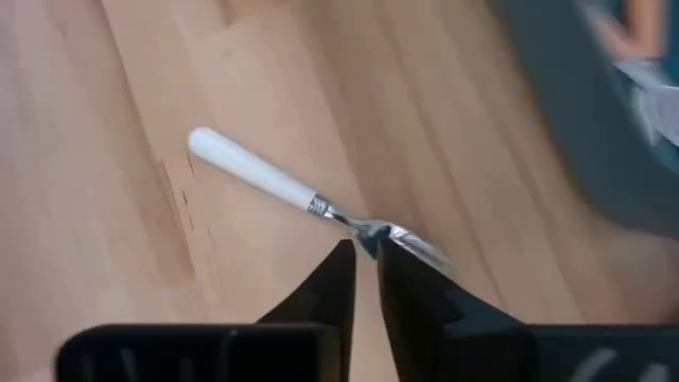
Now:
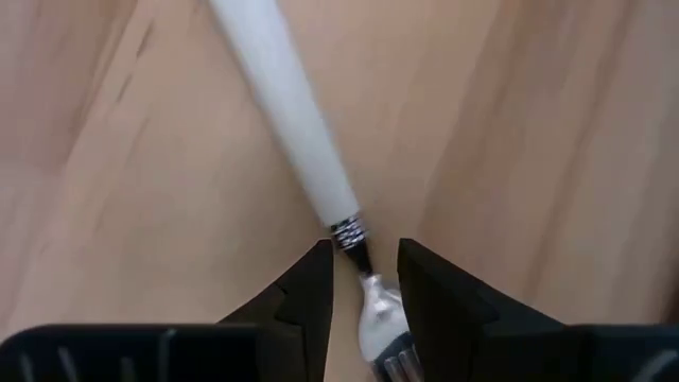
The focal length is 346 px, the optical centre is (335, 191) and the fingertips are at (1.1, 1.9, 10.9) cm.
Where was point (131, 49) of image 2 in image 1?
[182, 204]
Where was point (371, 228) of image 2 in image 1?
[331, 199]
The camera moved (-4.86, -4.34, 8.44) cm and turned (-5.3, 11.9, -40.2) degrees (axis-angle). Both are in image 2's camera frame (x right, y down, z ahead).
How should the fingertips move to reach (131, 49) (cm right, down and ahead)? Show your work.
Match in image 1: (182, 204)
Lens distortion: small
With the camera's turn undone = (182, 204) rotated by (5.3, -11.9, 40.2) degrees = (133, 32)
Parallax in y = 32 - 49 = -17 px
Pixels from centre = 32 - 191 = -159 px
Depth = (focal length * move down - pixels from centre * move ahead) / parallax = (346 * (-4.34) - (-159) * 8.44) / (-17) = (-1501.64 - (-1341.96)) / (-17) = -159.68 / (-17) = 9.4 cm
Right of the camera = (x - centre x) * depth / focal length = (131 - 335) * 9.4 / 346 = -5.5 cm
Down from the camera = (y - centre y) * depth / focal length = (49 - 191) * 9.4 / 346 = -3.9 cm
From the fingertips = (right, down, depth) - fingertips = (-5.5, -3.9, 9.4) - (1.1, 1.9, 10.9) = (-6.6, -5.8, -1.5) cm
Between the fingers? no
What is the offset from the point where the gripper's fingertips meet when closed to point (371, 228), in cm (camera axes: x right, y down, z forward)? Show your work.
Match in image 1: (331, 199)
Lens distortion: small
With the camera's turn undone = (331, 199) rotated by (5.3, -11.9, 40.2) degrees = (270, 140)
Parallax in x = 270 - 371 = -101 px
Pixels from centre = 270 - 335 = -65 px
Depth = (focal length * move right - pixels from centre * move ahead) / parallax = (346 * (-4.86) - (-65) * 8.44) / (-101) = (-1681.56 - (-548.6)) / (-101) = -1132.96 / (-101) = 11.2 cm
Right of the camera = (x - centre x) * depth / focal length = (371 - 335) * 11.2 / 346 = 1.2 cm
Down from the camera = (y - centre y) * depth / focal length = (228 - 191) * 11.2 / 346 = 1.2 cm
From the fingertips = (right, down, depth) - fingertips = (1.2, 1.2, 11.2) - (1.1, 1.9, 10.9) = (0.1, -0.7, 0.3) cm
Between the fingers? maybe
